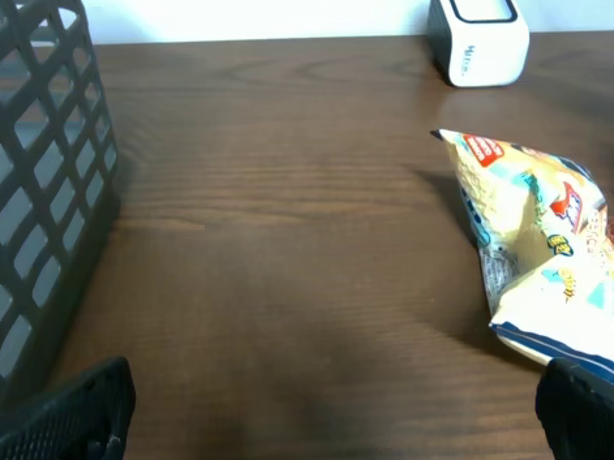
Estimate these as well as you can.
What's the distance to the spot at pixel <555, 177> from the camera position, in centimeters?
24.4 centimeters
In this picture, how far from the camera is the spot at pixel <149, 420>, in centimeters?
21.9 centimeters
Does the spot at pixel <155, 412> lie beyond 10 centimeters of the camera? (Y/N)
Y
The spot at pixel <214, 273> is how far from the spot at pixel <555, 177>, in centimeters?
22.3 centimeters
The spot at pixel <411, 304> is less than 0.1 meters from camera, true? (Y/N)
N
